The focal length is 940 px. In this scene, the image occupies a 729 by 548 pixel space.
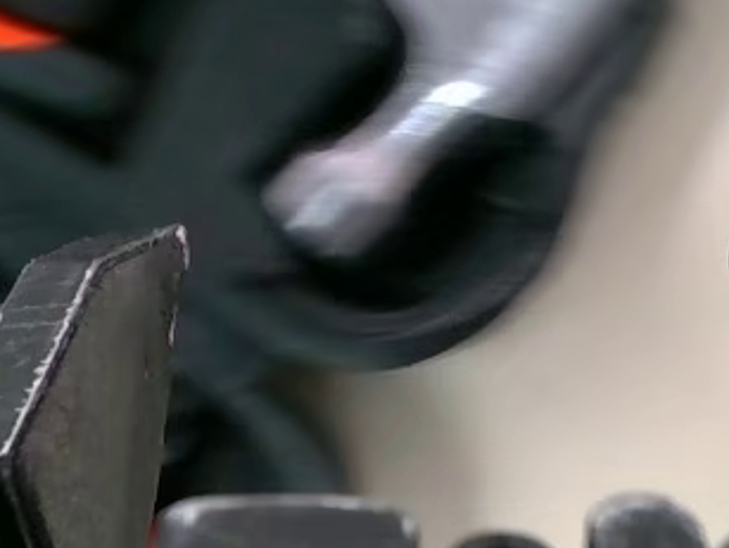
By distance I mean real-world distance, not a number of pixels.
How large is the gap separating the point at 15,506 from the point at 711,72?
125 millimetres

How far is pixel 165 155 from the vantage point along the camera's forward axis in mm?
154

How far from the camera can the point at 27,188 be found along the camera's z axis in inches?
6.39

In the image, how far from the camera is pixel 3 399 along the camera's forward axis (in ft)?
0.21

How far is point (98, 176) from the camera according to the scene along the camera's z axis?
15.6 centimetres

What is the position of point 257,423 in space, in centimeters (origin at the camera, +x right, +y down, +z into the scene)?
(-1.8, 2.5, 15.8)

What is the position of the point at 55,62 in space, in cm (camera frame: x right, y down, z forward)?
(-5.4, -3.7, 16.4)

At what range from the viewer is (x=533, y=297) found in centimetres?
15.0

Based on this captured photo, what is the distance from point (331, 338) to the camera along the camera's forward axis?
14.9 cm

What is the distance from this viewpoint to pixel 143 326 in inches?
3.46

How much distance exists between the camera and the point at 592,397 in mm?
146

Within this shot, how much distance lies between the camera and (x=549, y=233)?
0.484 feet

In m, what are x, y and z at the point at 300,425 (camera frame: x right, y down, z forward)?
(-0.011, 0.025, 0.159)

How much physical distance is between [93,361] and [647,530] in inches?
1.66
